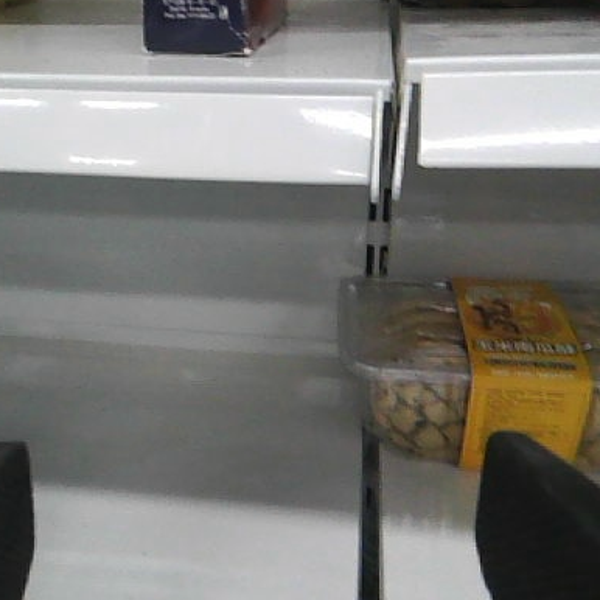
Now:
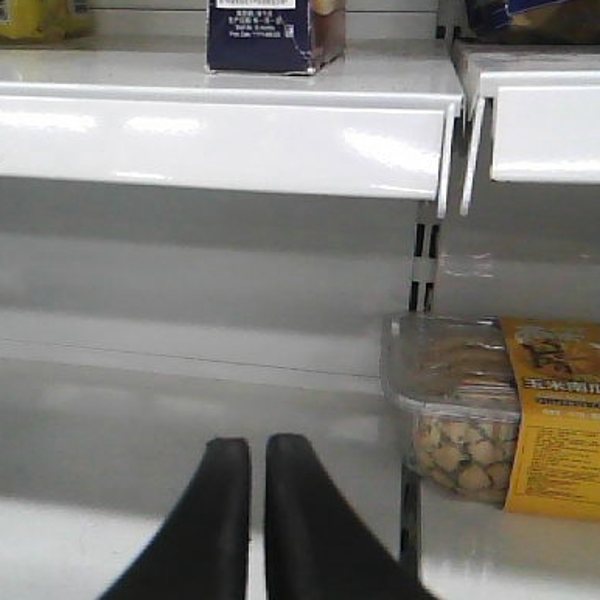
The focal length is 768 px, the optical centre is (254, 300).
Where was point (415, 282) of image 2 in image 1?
[370, 245]
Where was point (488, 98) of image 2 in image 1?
[415, 84]
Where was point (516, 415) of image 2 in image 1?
[467, 377]
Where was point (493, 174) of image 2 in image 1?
[420, 161]
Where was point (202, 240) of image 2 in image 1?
[160, 211]
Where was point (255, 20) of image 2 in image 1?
[189, 2]
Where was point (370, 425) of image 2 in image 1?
[332, 388]
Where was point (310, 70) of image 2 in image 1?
[246, 51]
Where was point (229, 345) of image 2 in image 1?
[190, 315]
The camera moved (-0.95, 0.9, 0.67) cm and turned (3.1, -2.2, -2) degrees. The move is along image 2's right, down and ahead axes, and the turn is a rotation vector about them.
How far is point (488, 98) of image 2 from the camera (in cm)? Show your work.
Same point in image 1: (415, 84)
Lens distortion: small
Without the rotation = (415, 84) rotated by (-3.1, 2.2, 2) degrees = (450, 133)
Parallax in x = 450 - 488 = -38 px
Pixels from centre = 450 - 254 = 196 px
Depth = (focal length * move right - pixels from centre * move ahead) / parallax = (768 * (-0.95) - 196 * 0.67) / (-38) = (-729.6 - 131.32) / (-38) = -860.92 / (-38) = 22.7 cm
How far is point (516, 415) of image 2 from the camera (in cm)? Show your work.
Same point in image 1: (467, 377)
Lens distortion: small
Without the rotation = (467, 377) rotated by (-3.1, 2.2, 2) degrees = (497, 428)
Parallax in x = 497 - 516 = -19 px
Pixels from centre = 497 - 254 = 243 px
Depth = (focal length * move right - pixels from centre * move ahead) / parallax = (768 * (-0.95) - 243 * 0.67) / (-19) = (-729.6 - 162.81) / (-19) = -892.41 / (-19) = 47.0 cm
